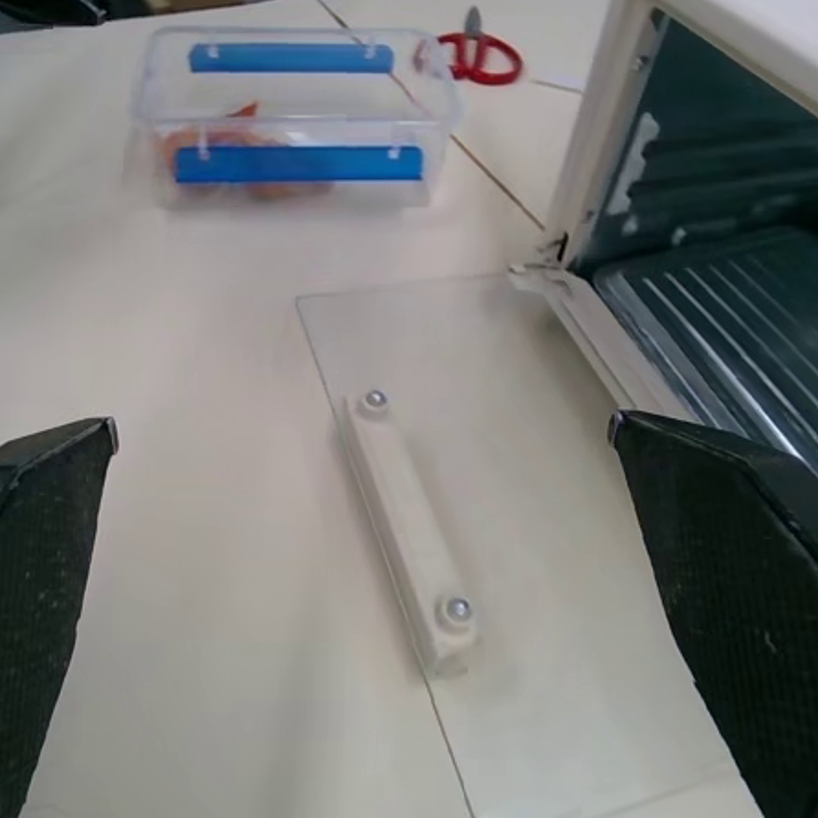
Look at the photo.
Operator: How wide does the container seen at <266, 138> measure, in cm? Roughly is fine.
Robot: 12 cm
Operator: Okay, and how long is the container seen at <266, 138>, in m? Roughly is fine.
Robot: 0.20 m
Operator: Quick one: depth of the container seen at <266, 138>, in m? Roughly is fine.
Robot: 0.41 m
